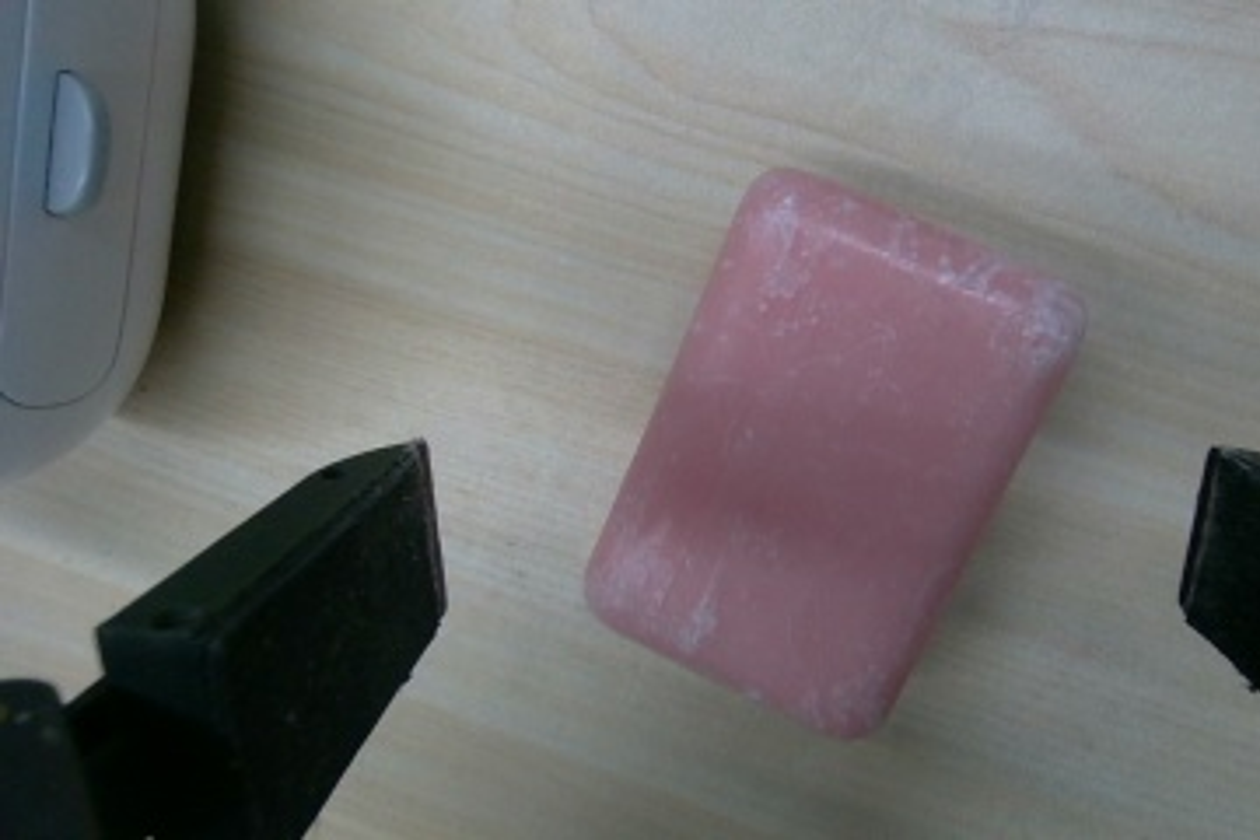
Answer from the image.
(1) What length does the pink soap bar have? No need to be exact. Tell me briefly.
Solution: 3 inches, roughly.
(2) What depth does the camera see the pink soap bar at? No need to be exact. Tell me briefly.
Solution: Looks like 4 inches.
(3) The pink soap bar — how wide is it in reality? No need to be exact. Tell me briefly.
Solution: 2 inches, roughly.
